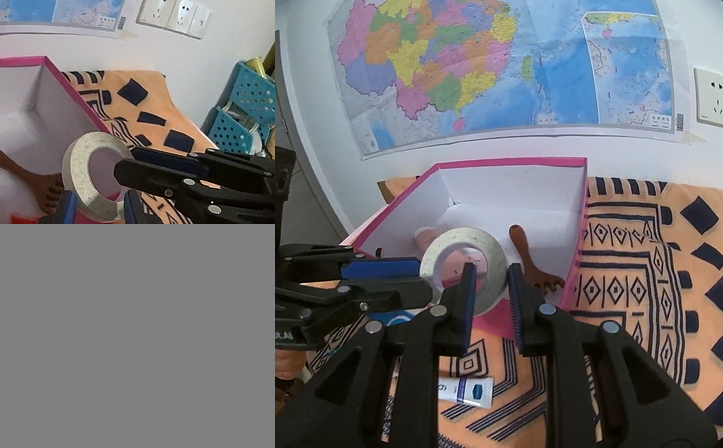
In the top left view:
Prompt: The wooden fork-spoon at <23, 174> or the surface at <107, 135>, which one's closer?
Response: The surface at <107, 135>.

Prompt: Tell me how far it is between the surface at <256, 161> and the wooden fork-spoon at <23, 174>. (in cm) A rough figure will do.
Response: 26 centimeters.

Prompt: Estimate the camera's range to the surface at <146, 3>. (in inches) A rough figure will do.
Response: 17 inches.

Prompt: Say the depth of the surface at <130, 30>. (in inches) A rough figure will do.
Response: 18 inches.

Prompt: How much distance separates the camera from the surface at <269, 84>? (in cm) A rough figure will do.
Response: 75 centimeters.

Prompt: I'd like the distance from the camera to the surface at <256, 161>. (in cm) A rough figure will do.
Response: 17 centimeters.

